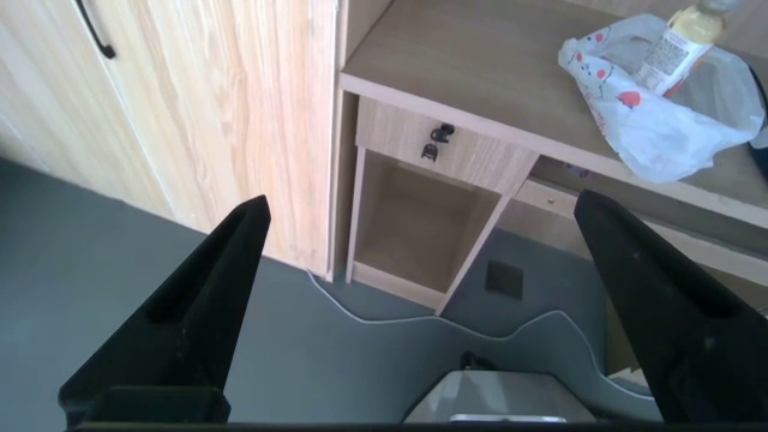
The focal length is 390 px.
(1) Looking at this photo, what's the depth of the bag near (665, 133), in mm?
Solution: About 492 millimetres
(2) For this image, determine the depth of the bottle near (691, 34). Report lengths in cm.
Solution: About 52.0 centimetres
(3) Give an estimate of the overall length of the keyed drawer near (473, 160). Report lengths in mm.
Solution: About 261 millimetres
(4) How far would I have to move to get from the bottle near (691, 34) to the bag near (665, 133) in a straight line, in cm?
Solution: About 15.5 centimetres
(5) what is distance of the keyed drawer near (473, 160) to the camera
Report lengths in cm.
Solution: About 62.6 centimetres
